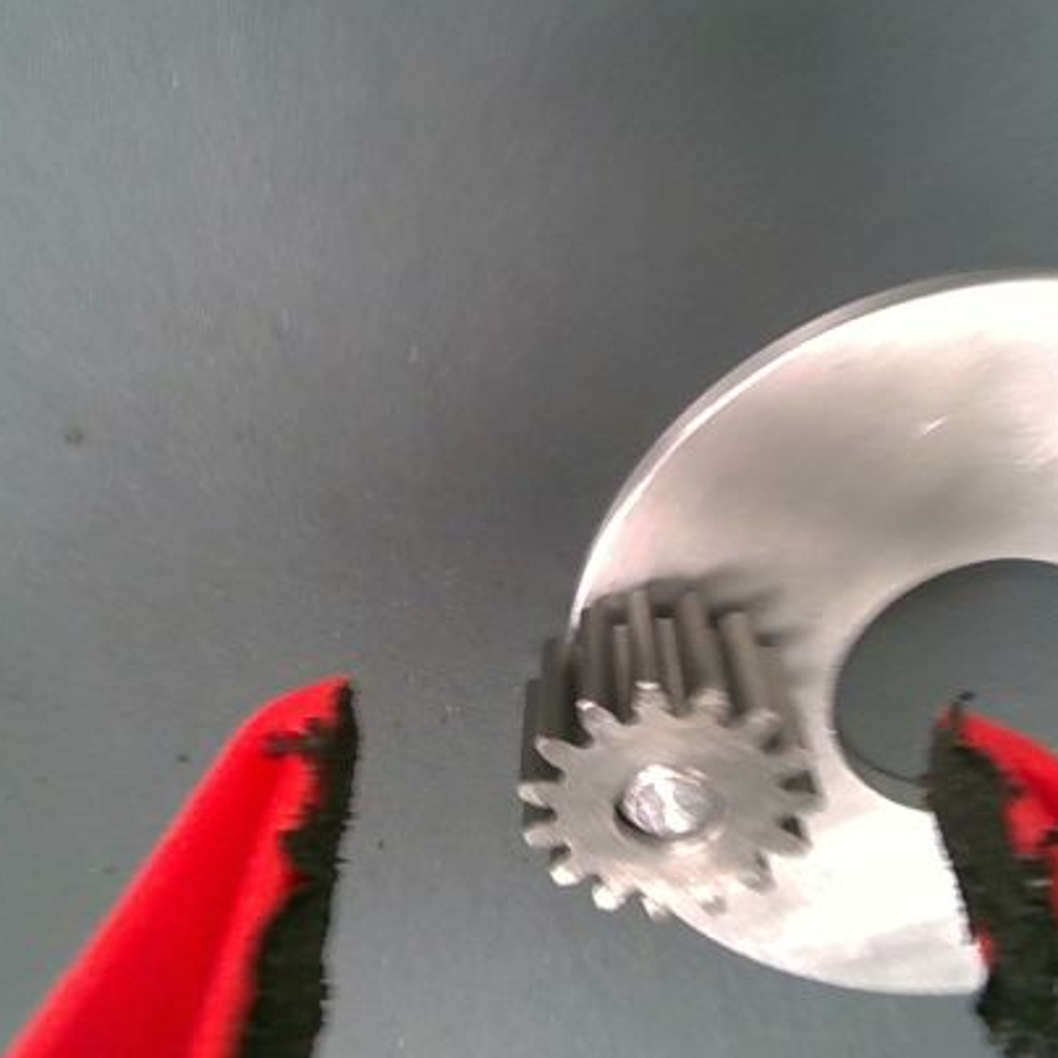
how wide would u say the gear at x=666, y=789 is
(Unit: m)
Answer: 0.038 metres.
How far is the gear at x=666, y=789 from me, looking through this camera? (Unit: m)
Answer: 0.142 metres.
